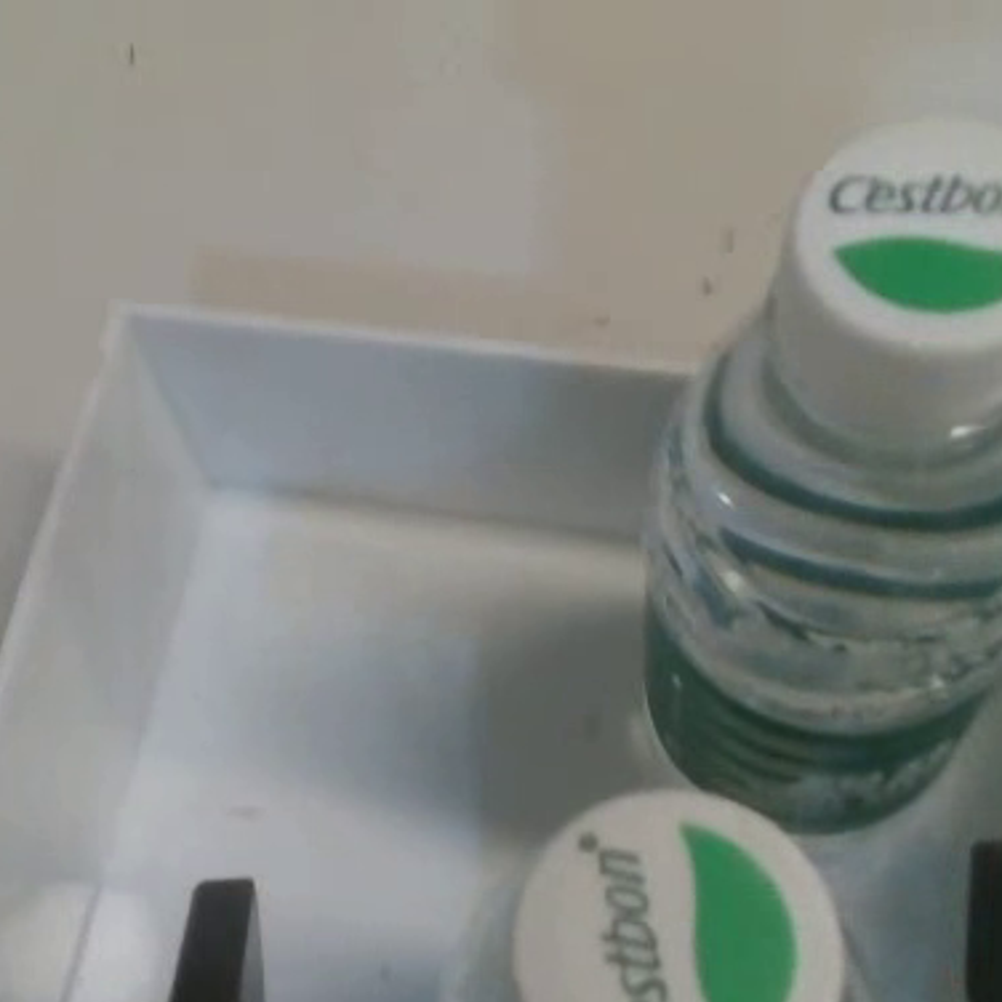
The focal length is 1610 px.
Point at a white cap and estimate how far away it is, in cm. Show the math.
Pixel: (936, 246)
Edges: (885, 433), (973, 123)
Apparent size = sqrt((973 - 885)**2 + (433 - 123)**2) = 322 px
True size ~ 3.5 cm
Distance = focal length * true size / apparent size = 1610 * 3.5 / 322 = 17.5 cm
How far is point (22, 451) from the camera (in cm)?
40.8
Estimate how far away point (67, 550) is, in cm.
31.2
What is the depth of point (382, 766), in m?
0.361
